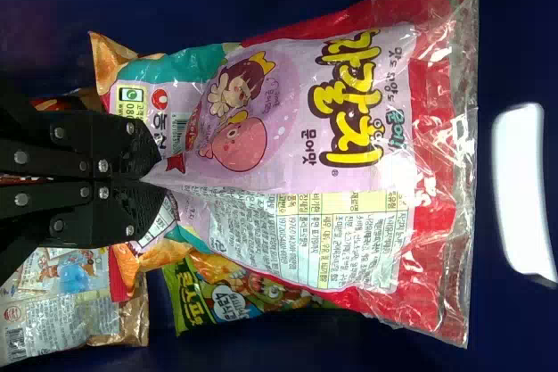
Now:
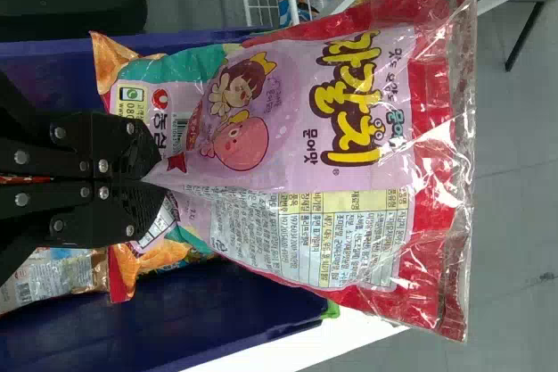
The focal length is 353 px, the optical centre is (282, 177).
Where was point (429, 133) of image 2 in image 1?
moved
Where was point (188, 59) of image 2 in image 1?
moved
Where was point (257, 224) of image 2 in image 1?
moved
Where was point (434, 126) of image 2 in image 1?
moved
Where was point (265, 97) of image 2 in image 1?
moved
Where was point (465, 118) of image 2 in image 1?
moved
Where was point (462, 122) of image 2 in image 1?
moved
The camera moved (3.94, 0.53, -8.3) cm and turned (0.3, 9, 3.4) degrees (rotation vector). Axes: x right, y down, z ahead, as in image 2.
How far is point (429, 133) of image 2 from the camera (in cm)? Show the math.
In image 1: it moved, so can't triangulate
Depth by eye ≈ 14.2 cm
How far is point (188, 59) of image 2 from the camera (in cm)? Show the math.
In image 1: it moved, so can't triangulate
Depth by eye ≈ 19.9 cm
